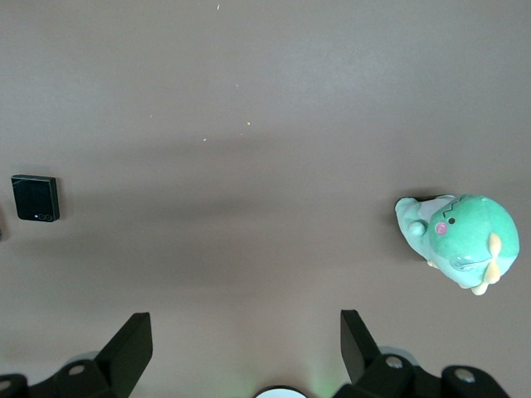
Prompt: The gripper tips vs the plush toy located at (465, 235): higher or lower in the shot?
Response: Lower

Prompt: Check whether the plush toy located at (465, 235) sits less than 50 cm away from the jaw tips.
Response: Yes

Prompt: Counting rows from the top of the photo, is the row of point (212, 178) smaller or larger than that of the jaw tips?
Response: Smaller

